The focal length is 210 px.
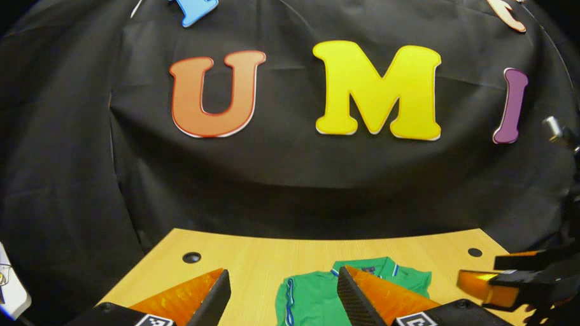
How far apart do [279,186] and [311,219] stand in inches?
5.83

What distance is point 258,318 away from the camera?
0.244 metres

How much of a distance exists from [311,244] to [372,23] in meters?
0.648

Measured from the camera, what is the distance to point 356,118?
0.457m

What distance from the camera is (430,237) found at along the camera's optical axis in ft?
1.557

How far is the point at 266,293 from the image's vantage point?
307 millimetres

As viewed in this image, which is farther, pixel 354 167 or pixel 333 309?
pixel 354 167

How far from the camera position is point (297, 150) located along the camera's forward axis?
485 millimetres

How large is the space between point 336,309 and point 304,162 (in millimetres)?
373

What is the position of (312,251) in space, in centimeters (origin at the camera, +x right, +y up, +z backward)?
(5.9, -24.2, -44.7)

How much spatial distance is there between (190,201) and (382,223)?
58.2 centimetres

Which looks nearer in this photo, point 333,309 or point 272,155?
point 333,309

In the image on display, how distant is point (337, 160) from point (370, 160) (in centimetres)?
8.5

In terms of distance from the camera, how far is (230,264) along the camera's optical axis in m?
0.383

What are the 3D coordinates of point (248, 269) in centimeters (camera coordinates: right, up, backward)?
(-8.4, -25.8, -37.5)

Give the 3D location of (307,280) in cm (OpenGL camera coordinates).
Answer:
(4.1, -26.4, -34.3)

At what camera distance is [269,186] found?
1.701 feet

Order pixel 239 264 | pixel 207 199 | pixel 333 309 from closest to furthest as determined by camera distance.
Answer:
1. pixel 333 309
2. pixel 239 264
3. pixel 207 199

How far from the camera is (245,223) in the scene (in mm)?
558

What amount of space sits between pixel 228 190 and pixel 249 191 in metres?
0.060

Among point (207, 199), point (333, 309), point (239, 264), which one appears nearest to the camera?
point (333, 309)

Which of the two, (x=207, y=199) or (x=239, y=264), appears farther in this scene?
(x=207, y=199)

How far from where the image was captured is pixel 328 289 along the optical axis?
31.5 centimetres
